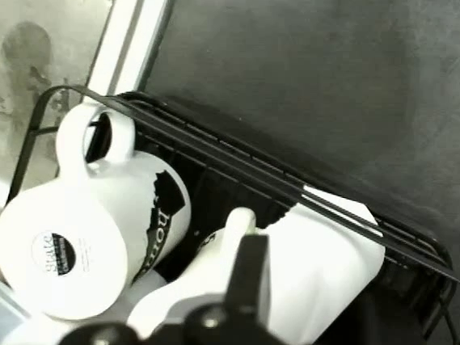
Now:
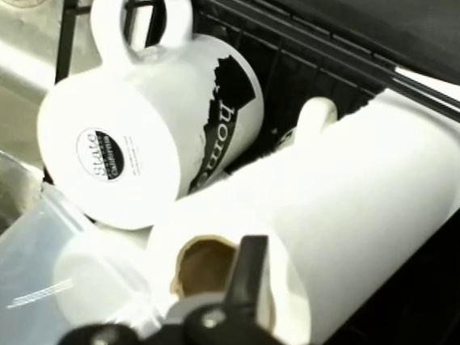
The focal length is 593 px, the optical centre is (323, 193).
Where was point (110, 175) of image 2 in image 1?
[60, 271]
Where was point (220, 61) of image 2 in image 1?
[157, 174]
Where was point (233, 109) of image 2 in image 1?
[168, 215]
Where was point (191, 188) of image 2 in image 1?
[132, 283]
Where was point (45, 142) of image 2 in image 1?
[1, 242]
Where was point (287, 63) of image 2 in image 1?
[211, 177]
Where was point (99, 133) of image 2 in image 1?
[54, 235]
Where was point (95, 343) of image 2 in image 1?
on the gripper
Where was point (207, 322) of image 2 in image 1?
on the gripper
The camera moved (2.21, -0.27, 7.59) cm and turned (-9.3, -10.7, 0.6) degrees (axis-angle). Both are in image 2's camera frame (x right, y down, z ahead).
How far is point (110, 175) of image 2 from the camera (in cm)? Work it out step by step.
In image 1: (60, 271)
Lens distortion: small
Corrected for the turn = (60, 271) rotated by (9.3, 10.7, -0.6) degrees = (186, 174)
Disparity in x = 186 - 110 = 76 px
Pixels from centre = 186 - 323 = -137 px
Depth = (focal length × move right - pixels from centre × move ahead) / disparity = (593 × 2.21 - (-137) × 7.59) / 76 = (1310.53 - (-1039.83)) / 76 = 2350.36 / 76 = 30.9 cm
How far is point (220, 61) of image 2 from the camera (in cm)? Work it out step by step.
In image 1: (157, 174)
Lens distortion: small
Corrected for the turn = (157, 174) rotated by (9.3, 10.7, -0.6) degrees = (269, 79)
Disparity in x = 269 - 220 = 49 px
Pixels from centre = 269 - 323 = -54 px
Depth = (focal length × move right - pixels from centre × move ahead) / disparity = (593 × 2.21 - (-54) × 7.59) / 49 = (1310.53 - (-409.86)) / 49 = 1720.39 / 49 = 35.1 cm
